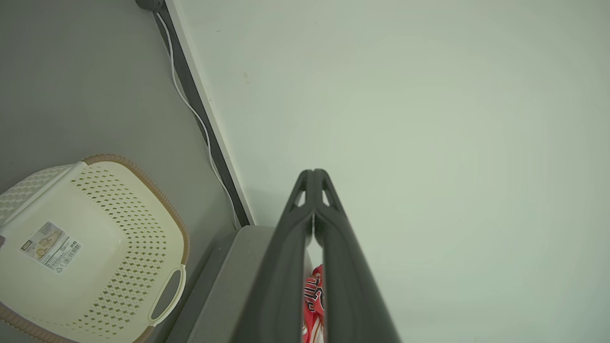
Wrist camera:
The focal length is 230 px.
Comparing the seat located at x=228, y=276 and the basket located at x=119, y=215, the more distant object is the seat.
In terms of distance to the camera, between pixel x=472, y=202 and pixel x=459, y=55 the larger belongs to pixel x=472, y=202.
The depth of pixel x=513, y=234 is 72.1 cm.
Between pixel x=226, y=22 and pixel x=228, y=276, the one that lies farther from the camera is pixel x=228, y=276.
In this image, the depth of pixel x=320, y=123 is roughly 62.1 cm.
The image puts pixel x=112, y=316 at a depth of 36.0 cm.
